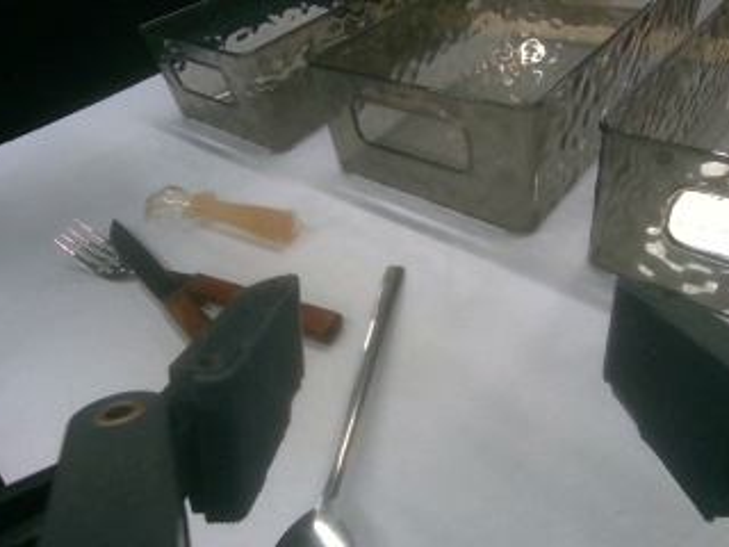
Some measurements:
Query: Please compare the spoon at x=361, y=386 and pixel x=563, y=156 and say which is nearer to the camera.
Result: The spoon at x=361, y=386.
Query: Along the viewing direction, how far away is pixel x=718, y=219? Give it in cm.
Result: Around 23.1 cm.
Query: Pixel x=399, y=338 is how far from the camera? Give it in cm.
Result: Around 23.5 cm.
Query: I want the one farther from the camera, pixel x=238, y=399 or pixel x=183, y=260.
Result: Pixel x=183, y=260.
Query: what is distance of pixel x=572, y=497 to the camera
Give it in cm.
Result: Around 16.8 cm.
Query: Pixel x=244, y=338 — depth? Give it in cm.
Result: Around 7.7 cm.
